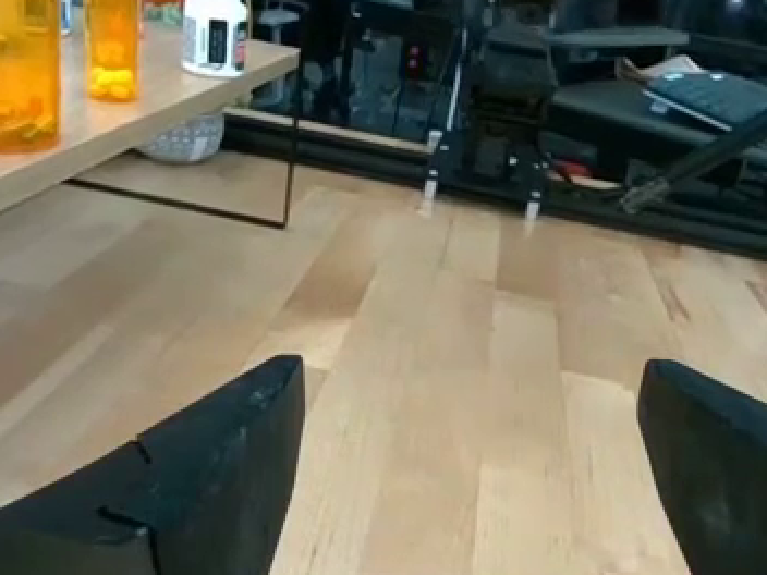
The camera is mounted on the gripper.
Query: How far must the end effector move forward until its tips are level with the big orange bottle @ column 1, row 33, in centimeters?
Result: 14.4
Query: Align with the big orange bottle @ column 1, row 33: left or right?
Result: left
